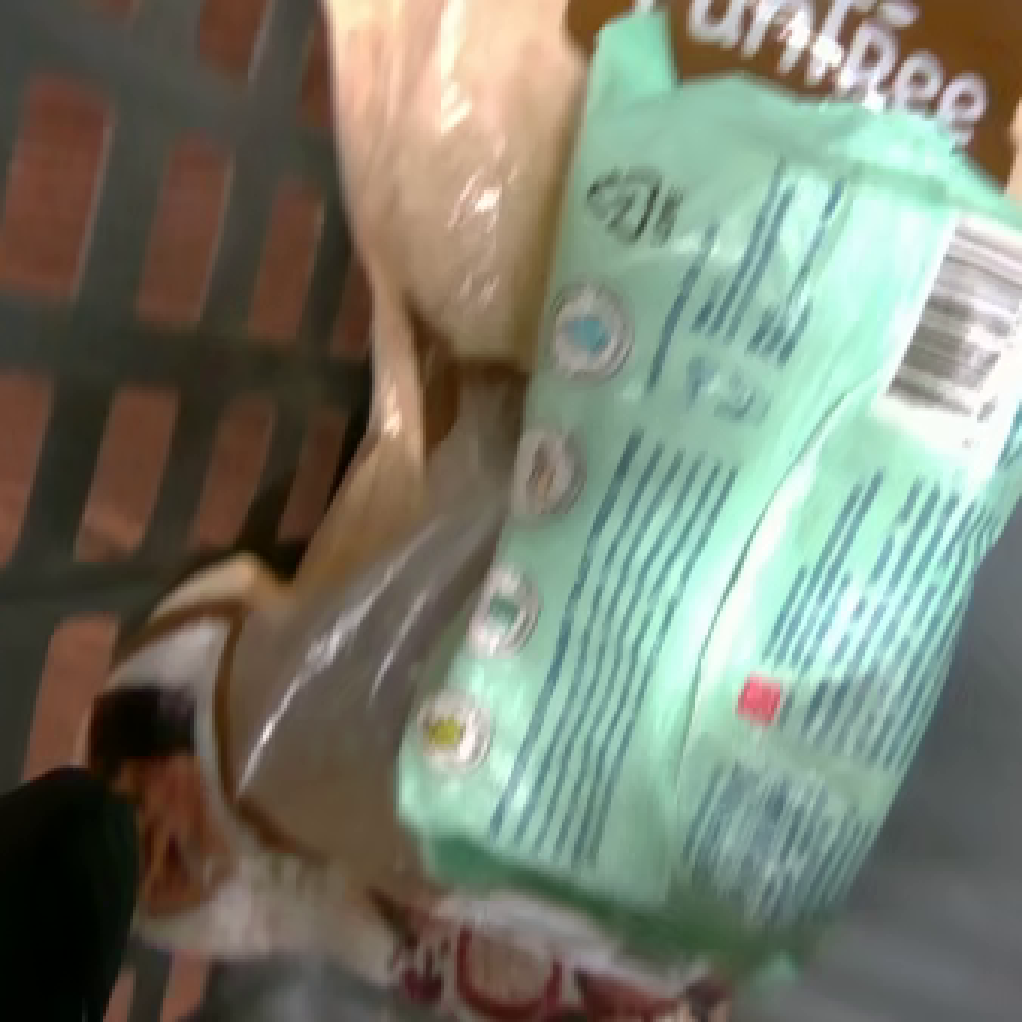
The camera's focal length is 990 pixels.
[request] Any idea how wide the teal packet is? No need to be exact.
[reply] 6 centimetres
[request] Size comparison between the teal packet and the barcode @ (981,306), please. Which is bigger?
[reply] The teal packet
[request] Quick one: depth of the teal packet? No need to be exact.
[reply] 13 centimetres
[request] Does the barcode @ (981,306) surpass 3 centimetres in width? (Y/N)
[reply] N
